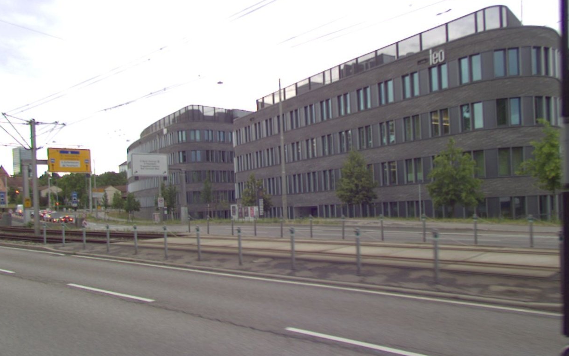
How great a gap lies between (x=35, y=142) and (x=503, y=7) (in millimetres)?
34591

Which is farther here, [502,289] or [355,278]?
[355,278]

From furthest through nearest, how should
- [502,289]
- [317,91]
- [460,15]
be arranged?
[502,289] → [317,91] → [460,15]

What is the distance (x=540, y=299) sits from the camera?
7.19m

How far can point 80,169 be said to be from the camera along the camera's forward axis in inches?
1925

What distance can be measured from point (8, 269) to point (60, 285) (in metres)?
4.46

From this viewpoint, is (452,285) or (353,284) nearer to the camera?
(452,285)

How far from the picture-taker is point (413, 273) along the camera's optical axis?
9435mm

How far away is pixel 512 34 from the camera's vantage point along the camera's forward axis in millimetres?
1079

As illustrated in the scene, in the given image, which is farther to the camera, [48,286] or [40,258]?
[40,258]

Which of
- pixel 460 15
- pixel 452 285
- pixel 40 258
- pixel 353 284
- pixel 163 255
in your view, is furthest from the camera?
pixel 40 258

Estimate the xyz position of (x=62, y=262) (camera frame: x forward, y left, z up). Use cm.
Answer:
(1461, 720, -265)

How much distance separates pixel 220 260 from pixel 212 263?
342 millimetres

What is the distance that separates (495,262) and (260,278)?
5.43 metres

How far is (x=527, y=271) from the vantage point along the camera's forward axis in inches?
370

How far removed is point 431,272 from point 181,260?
24.2ft

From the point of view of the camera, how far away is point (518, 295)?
7.43 metres

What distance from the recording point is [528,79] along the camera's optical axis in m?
1.05

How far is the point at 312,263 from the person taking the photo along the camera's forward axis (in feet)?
38.1

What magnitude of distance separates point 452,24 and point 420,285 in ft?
26.2

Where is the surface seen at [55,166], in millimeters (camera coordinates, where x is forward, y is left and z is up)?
(47312, 23801, 1169)

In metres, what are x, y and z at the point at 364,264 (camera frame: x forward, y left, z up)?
(11.15, -1.91, -2.03)

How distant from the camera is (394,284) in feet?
28.9
